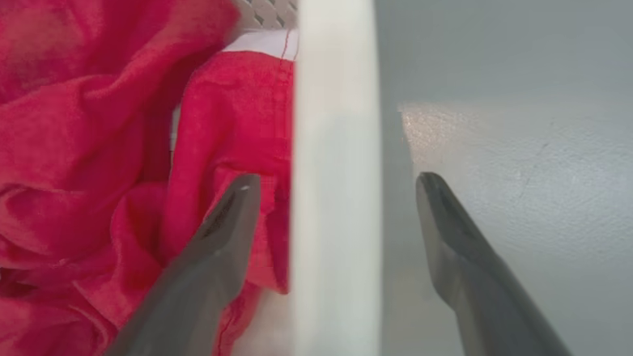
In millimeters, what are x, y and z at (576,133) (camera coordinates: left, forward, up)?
(-128, 186, 22)

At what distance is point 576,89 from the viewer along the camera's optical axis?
0.612 feet

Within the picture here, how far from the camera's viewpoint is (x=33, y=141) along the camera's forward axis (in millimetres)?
133

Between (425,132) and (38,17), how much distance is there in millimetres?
169

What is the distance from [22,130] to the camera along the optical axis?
0.434 feet

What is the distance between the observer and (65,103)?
0.132m

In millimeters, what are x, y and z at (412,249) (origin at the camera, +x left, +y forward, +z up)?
(-50, 206, -37)

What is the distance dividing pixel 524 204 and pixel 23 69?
0.216 metres

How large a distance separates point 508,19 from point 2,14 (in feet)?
0.704

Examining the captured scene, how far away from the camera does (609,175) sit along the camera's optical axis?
18.1 cm

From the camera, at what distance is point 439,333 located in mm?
202

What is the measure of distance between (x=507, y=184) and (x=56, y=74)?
0.198 m

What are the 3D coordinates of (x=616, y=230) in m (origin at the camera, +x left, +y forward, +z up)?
(-0.146, 0.181, -0.026)

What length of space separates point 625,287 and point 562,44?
0.123 metres

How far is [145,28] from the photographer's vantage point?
0.153 metres

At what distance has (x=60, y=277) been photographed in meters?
0.155

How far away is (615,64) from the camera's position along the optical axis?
0.181 meters

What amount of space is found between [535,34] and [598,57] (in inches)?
1.27
